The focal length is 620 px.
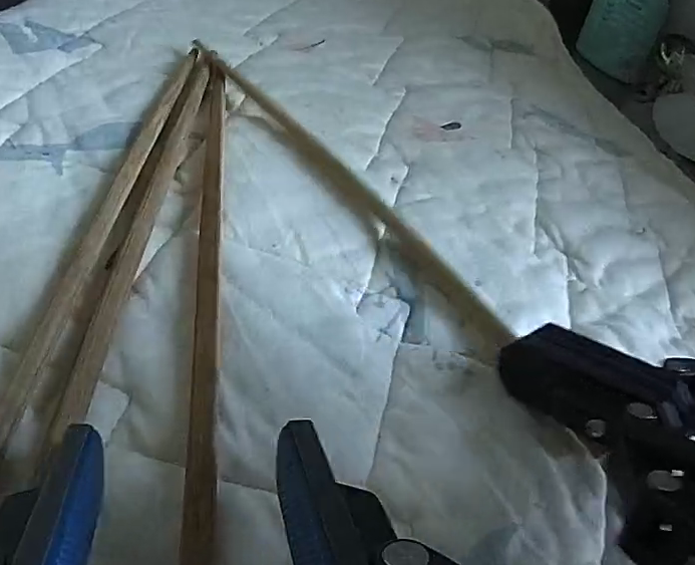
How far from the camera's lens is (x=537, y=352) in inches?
6.73

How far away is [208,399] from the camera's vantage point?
145 millimetres

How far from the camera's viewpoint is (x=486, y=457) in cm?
16.4

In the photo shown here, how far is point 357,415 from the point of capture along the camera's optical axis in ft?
0.522

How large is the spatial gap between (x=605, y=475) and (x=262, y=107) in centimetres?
19.4

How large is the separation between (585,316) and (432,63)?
19.2cm

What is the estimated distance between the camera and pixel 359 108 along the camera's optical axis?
281 mm

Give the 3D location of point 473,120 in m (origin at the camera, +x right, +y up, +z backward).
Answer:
(0.068, 0.081, -0.308)

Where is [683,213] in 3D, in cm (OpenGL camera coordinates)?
(20.8, 4.0, -33.5)

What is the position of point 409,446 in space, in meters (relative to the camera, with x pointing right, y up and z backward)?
(0.017, -0.042, -0.158)

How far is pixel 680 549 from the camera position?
9.7cm

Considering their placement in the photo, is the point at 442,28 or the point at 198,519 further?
the point at 442,28

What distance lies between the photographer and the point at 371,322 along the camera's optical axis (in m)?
0.186

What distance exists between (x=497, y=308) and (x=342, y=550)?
13.9 cm

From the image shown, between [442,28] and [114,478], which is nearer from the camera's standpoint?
[114,478]

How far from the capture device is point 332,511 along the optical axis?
90 mm

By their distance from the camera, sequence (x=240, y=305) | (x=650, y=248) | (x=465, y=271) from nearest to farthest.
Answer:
(x=240, y=305)
(x=465, y=271)
(x=650, y=248)

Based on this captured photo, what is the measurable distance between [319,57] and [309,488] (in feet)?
0.857

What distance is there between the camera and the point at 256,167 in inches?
8.72

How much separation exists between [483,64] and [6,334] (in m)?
0.337

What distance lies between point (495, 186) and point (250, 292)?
0.139 m

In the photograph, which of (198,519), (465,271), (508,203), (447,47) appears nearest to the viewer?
(198,519)

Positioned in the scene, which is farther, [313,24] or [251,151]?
[313,24]
